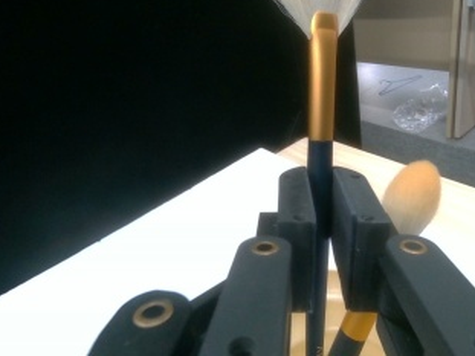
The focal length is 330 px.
Q: Longest visible extent of the gold ferrule at column 323, row 43?
A. 2.2 centimeters
B. 3.2 centimeters
A: B
Q: Measure how far the gold ferrule at column 323, row 43 and the brush at column 321, row 8 are from each other. [centimetres]
A: 1.0 centimeters
